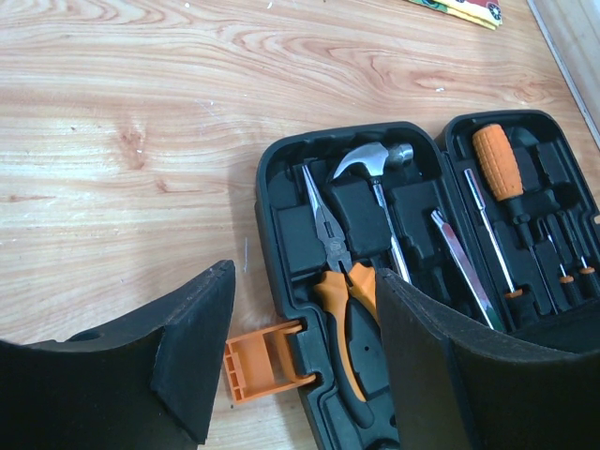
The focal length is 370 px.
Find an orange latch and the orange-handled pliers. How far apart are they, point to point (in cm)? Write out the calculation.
Orange latch: at (250, 360), depth: about 21.4 cm
Orange-handled pliers: at (342, 278), depth: about 22.5 cm
Offset in the image plane: about 7.2 cm
Depth offset = 22.5 - 21.4 = 1.1 cm
Distance = sqrt(offset in the image plane^2 + depth offset^2) = sqrt(7.2^2 + 1.1^2) = 7.3 cm
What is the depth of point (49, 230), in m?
0.199
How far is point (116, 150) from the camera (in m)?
0.221
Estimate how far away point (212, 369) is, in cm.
11.8
